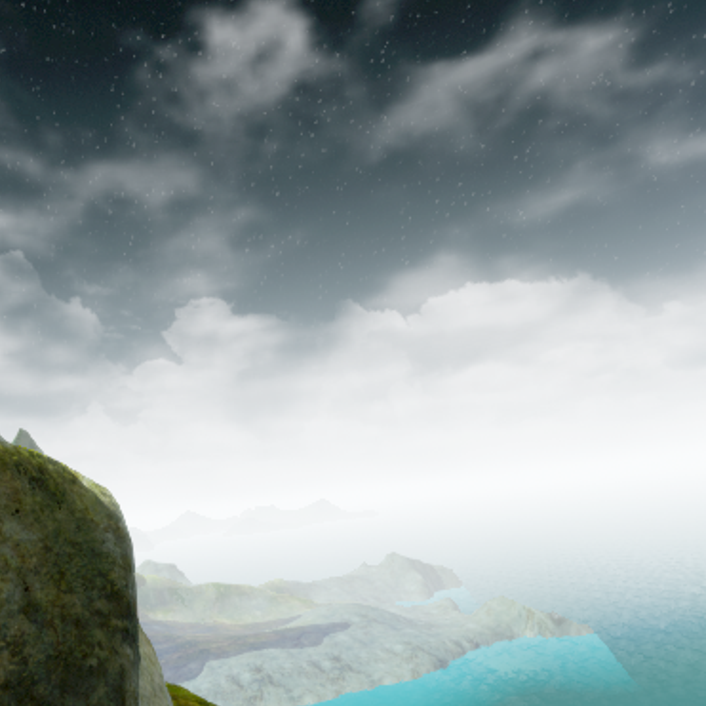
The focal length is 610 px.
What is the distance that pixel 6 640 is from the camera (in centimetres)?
109

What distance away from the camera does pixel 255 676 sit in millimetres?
49124

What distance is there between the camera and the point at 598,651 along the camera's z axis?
6218 centimetres

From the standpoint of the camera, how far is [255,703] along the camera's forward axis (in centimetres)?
4653

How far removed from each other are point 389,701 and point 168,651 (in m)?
21.5

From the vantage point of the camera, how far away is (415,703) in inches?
1942

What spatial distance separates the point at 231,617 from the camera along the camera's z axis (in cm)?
7314

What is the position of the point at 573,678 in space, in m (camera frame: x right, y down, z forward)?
(20.86, 32.07, 60.82)

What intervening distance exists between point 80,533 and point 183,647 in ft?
206

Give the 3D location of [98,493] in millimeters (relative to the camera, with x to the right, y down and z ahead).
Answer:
(-726, 403, 1595)

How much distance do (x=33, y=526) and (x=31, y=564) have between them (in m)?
0.10

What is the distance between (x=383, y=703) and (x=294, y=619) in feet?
72.2

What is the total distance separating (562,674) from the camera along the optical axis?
201 feet

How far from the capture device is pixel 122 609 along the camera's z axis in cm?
141

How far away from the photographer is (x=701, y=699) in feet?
233

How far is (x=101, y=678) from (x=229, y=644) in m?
61.8

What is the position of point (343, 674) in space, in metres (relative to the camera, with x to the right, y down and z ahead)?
(-1.09, 28.59, 51.71)

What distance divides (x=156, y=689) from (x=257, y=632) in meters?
58.4
